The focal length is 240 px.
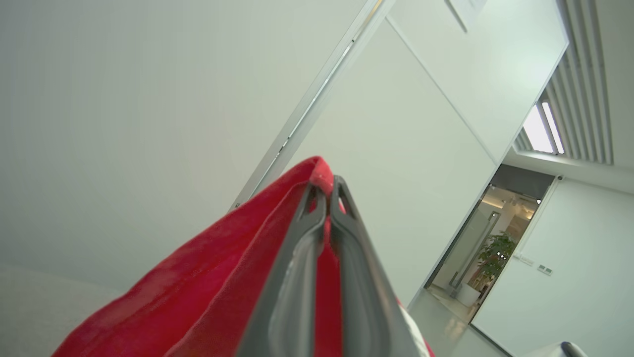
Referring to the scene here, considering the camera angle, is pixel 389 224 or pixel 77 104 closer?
pixel 77 104

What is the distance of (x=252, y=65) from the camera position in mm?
633

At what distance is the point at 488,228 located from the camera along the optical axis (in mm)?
3791

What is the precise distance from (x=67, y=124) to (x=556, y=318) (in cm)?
440.6

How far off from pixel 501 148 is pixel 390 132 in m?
0.804

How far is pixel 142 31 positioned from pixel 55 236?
1.663 feet

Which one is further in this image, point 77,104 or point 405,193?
point 405,193

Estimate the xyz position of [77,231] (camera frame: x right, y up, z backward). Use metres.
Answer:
(-0.562, -0.147, -0.541)

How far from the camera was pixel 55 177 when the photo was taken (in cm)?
50.0

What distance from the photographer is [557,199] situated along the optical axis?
3.142 metres

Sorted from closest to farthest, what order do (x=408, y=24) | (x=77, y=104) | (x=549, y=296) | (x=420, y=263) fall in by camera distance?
(x=77, y=104)
(x=408, y=24)
(x=420, y=263)
(x=549, y=296)

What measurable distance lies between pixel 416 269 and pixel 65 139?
138.5cm

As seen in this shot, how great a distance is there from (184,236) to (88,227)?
0.695 ft

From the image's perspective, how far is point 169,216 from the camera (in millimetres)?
630

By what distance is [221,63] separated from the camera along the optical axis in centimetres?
59.9

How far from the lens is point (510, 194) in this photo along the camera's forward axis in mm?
3727

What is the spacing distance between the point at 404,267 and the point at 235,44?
114.5 cm

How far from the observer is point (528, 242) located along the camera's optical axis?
10.324 ft

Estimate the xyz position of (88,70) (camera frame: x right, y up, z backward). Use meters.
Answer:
(-0.478, 0.209, -0.484)

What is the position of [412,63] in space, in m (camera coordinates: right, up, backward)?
(0.350, 0.386, -0.872)

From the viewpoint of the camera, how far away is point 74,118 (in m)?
0.492

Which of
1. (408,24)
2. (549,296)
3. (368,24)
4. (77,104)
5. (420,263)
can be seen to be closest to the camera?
(77,104)
